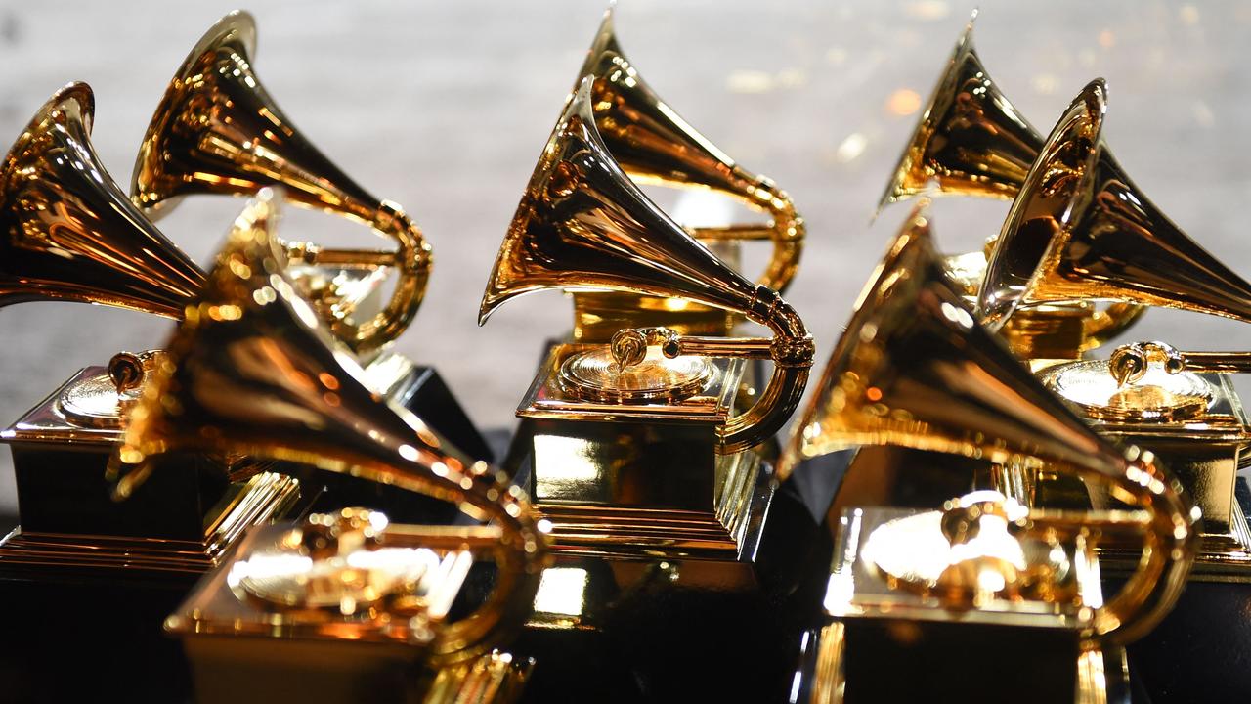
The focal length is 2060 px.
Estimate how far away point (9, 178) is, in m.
0.900
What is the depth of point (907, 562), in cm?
72.8
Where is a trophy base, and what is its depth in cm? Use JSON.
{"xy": [343, 673], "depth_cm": 71.2}
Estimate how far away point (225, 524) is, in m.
0.905
